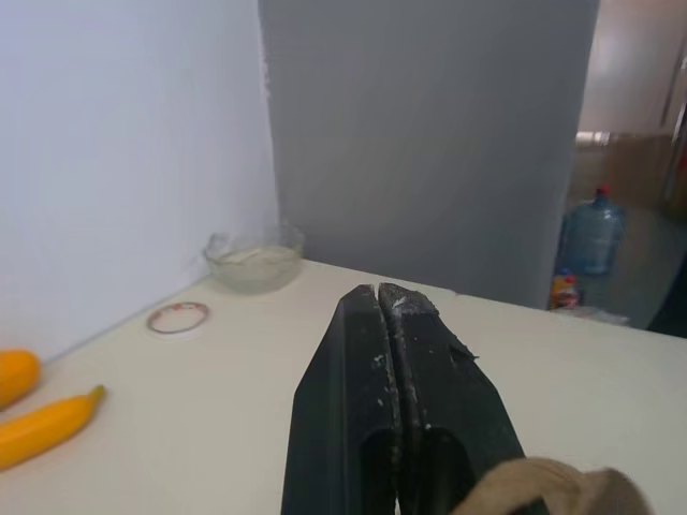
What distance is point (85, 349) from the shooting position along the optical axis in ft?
1.844

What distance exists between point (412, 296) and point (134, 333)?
59.7cm

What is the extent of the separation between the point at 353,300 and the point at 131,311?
0.628 metres

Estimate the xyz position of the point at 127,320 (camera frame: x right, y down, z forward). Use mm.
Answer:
(-315, 84, 620)

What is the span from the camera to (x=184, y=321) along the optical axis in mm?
605

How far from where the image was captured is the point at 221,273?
2.140 feet

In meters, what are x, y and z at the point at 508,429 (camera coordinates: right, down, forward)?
(0.024, 0.025, 0.062)

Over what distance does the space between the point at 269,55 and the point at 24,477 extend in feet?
2.231

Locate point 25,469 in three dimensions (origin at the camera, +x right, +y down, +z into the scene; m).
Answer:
(-0.292, 0.190, 0.389)

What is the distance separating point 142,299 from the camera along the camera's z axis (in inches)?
25.02

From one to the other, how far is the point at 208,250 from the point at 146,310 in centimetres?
13.7

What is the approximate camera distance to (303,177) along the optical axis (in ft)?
2.598

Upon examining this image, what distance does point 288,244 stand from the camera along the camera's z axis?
30.36 inches

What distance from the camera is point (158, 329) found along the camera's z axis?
0.591 meters

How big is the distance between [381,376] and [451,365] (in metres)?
0.012

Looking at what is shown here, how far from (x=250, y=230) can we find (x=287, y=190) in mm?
104

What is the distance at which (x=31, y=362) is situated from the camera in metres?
0.472

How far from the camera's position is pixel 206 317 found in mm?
610
